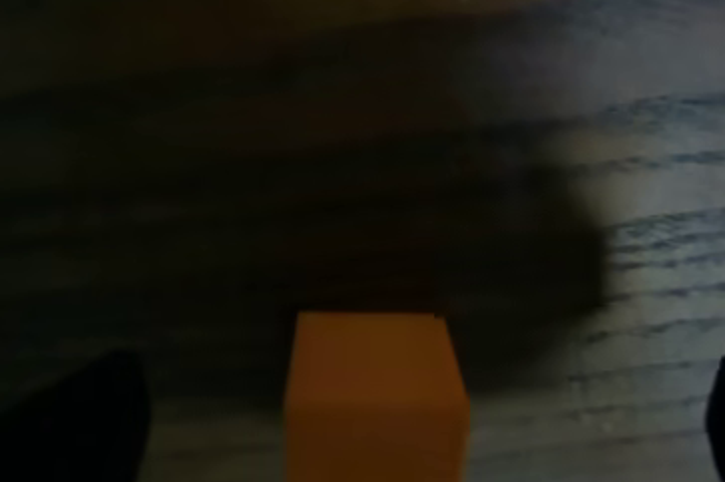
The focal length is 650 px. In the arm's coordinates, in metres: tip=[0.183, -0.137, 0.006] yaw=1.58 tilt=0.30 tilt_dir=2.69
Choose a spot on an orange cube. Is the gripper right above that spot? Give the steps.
Orange cube: pixel (375, 405)
Going straight down, the gripper lands at: (423, 392)
Error right in the picture ~ -0.007 m
Error up in the picture ~ 0.006 m (as if seen from straight overhead; perspective puts the point's pixel below the landing spot)
Picture right, in the arm's axes = (cos(yaw), sin(yaw)) = (cos(1.58), sin(1.58)) = (-0.009, 1.000)
Picture up, in the arm's axes = (-sin(yaw), cos(yaw)) = (-1.000, -0.009)
Move = error right * picture right + error up * picture up = -0.007 * (-0.009, 1.000) + 0.006 * (-1.000, -0.009) = (-0.006, -0.007) m
New position = tip + move = (0.183, -0.137) + (-0.006, -0.007) = (0.177, -0.144) m
Length of the move = sqrt((-0.006)**2 + (-0.007)**2) = 0.009 m
Lined up (within 0.02 m)? 0.009 < 0.02, so yes
